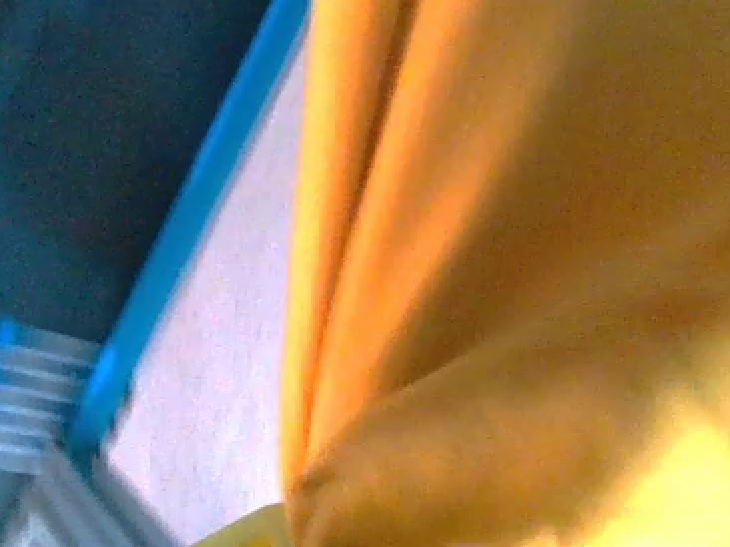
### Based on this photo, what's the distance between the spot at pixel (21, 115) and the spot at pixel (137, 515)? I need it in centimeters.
It's about 32.4 centimeters.

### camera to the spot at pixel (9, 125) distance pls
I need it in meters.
It's roughly 0.577 meters from the lens.

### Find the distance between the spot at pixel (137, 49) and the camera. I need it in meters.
That's 0.626 meters.

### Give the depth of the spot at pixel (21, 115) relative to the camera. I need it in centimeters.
About 58.2 centimeters from the camera.

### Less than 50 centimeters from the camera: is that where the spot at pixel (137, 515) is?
no

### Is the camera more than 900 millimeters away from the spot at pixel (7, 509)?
no

